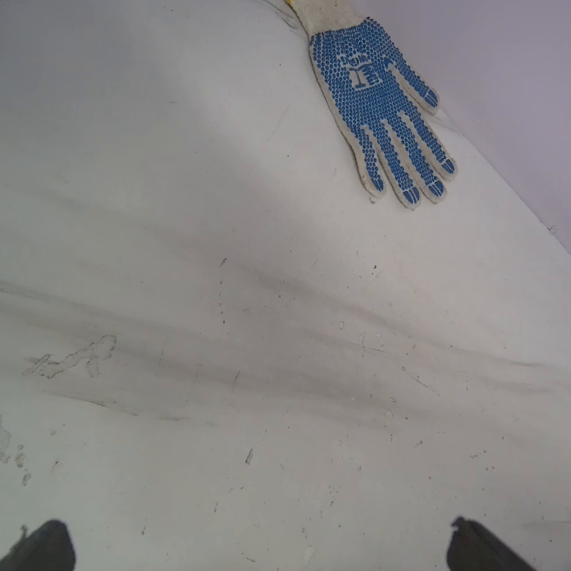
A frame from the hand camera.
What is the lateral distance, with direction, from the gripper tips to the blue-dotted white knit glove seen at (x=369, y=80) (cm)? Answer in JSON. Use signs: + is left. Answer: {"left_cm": -9.7}
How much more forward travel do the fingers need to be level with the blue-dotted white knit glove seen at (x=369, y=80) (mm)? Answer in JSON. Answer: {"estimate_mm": 360}
